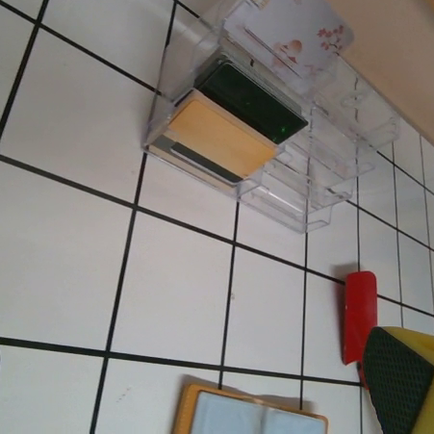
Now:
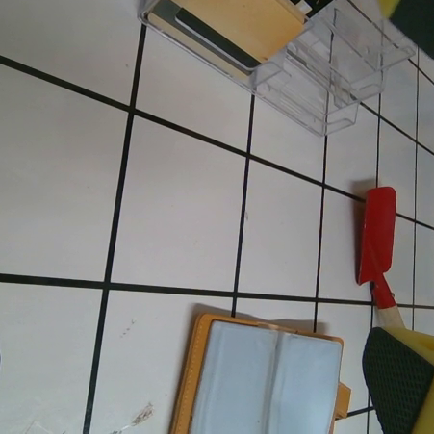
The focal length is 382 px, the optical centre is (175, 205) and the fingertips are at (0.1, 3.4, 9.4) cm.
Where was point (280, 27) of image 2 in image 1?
[256, 154]
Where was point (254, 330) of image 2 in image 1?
[239, 403]
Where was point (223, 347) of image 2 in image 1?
[209, 418]
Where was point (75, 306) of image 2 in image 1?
[77, 371]
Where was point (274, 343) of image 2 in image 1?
[259, 417]
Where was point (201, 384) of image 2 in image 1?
out of view
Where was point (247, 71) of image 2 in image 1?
[232, 185]
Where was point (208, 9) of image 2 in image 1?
[196, 142]
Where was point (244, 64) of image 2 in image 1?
[229, 180]
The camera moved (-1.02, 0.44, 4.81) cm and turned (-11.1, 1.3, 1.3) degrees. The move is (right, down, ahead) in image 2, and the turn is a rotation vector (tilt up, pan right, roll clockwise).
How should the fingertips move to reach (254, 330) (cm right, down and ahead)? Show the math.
Same point in image 1: (239, 403)
Lens distortion: small
Without the rotation = (239, 403) rotated by (11.1, -1.3, -1.3) degrees = (229, 315)
Shift in x = 229 - 254 = -25 px
Pixels from centre = 229 - 175 = 54 px
Depth = (focal length * move right - pixels from centre * move ahead) / shift = (382 * (-1.02) - 54 * 4.81) / (-25) = (-389.64 - 259.74) / (-25) = -649.38 / (-25) = 26.0 cm
Right of the camera = (x - centre x) * depth / focal length = (254 - 175) * 26.0 / 382 = 5.4 cm
Down from the camera = (y - centre y) * depth / focal length = (330 - 205) * 26.0 / 382 = 8.5 cm
Offset = (right, down, depth) - fingertips = (5.4, 8.5, 26.0) - (0.1, 3.4, 9.4) = (5.3, 5.1, 16.6) cm
Would closing now pinch that exact spot? no
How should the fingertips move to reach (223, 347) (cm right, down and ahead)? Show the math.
Same point in image 1: (209, 418)
Lens distortion: small
Without the rotation = (209, 418) rotated by (11.1, -1.3, -1.3) degrees = (201, 329)
Shift in x = 201 - 223 = -22 px
Pixels from centre = 201 - 175 = 26 px
Depth = (focal length * move right - pixels from centre * move ahead) / shift = (382 * (-1.02) - 26 * 4.81) / (-22) = (-389.64 - 125.06) / (-22) = -514.7 / (-22) = 23.4 cm
Right of the camera = (x - centre x) * depth / focal length = (223 - 175) * 23.4 / 382 = 2.9 cm
Down from the camera = (y - centre y) * depth / focal length = (347 - 205) * 23.4 / 382 = 8.7 cm
Offset = (right, down, depth) - fingertips = (2.9, 8.7, 23.4) - (0.1, 3.4, 9.4) = (2.8, 5.3, 14.0) cm
Would closing now pinch that exact spot? no
